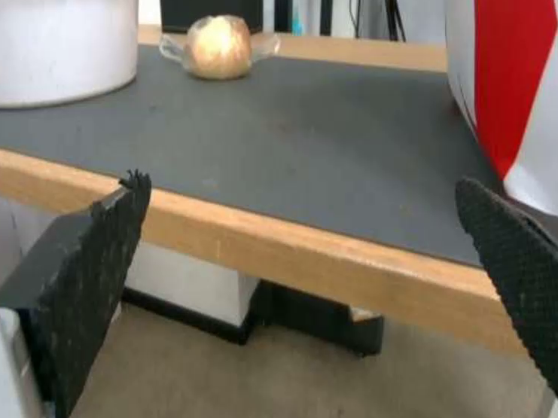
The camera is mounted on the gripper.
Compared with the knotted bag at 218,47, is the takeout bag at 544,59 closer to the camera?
yes
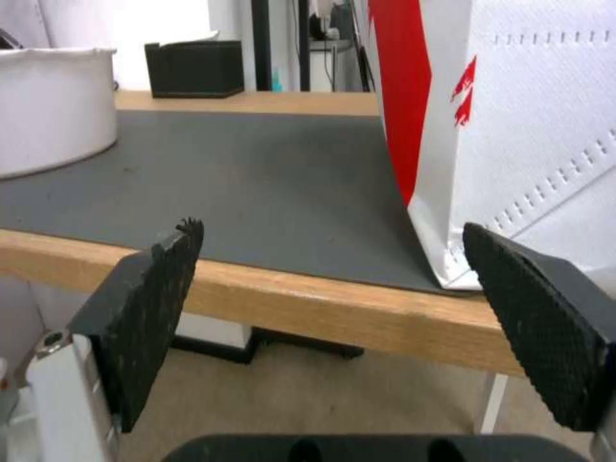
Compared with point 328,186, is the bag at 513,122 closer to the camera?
yes
